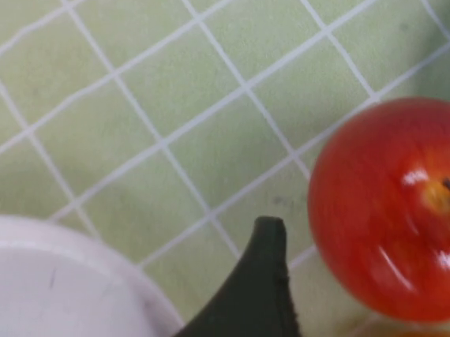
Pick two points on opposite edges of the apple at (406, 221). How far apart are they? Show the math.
Real size ≈ 7.9 cm
Opposite edges: (406, 98), (406, 320)
Size in pixels = 320 − 98 = 222 px
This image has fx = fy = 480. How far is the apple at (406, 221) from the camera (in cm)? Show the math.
Depth = focal length × real size ÷ size in pixels = 480 × 7.9 ÷ 222 = 17.1 cm
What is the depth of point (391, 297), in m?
0.16
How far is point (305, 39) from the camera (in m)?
0.23
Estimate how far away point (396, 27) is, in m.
0.24
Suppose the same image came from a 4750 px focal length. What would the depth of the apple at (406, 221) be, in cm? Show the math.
Depth = focal length × real size ÷ size in pixels = 4750 × 7.9 ÷ 222 = 169.0 cm
